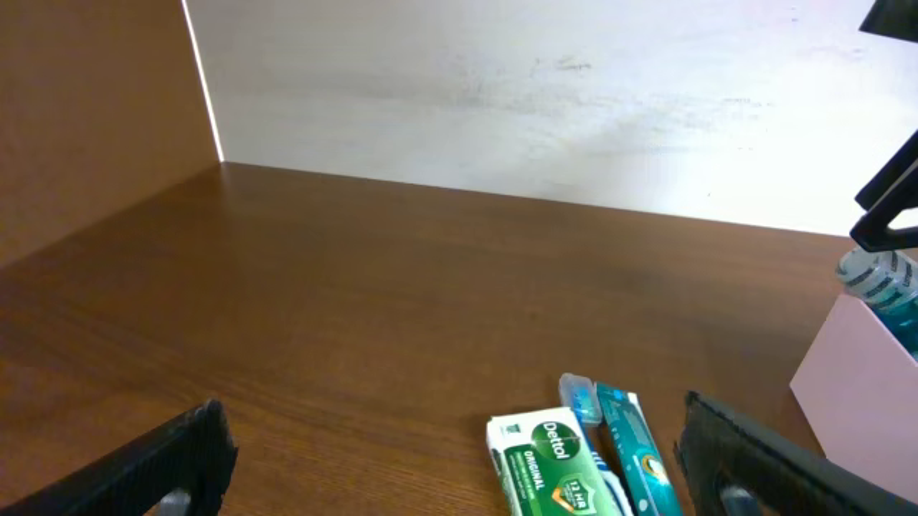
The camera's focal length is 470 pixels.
To spot the teal toothpaste box at pixel (651,489) near the beginning of an edge-to-edge sweep of the photo, should the sweep begin at the right or left edge?
=> right
A vertical line starts at the photo's centre and slides sideways. To reach a side edge without ever crossing the bottle at pixel (878,278), which way should it slide, right or left?
=> left
Would shifting the gripper slightly leftward, as seen by the camera, bring it nearer to the bottle at pixel (878,278)?
=> no
